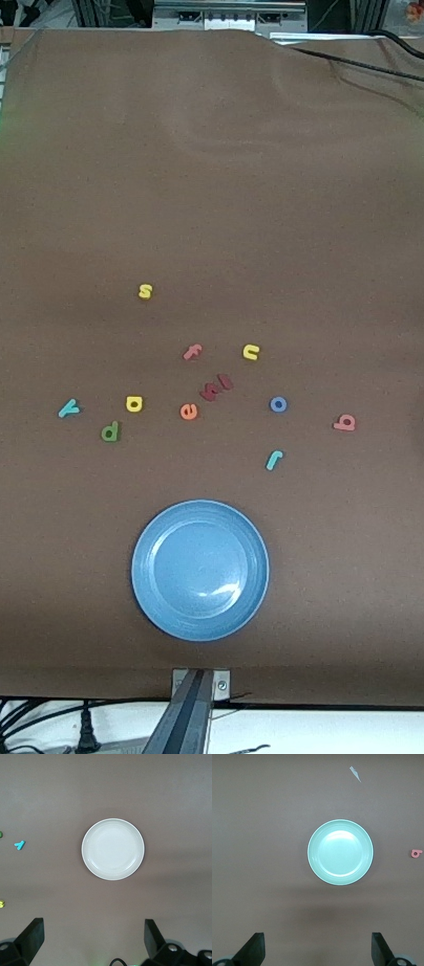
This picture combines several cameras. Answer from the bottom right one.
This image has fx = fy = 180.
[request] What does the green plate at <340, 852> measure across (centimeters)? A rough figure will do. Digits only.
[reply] 20
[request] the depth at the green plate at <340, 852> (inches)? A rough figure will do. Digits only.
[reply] 22
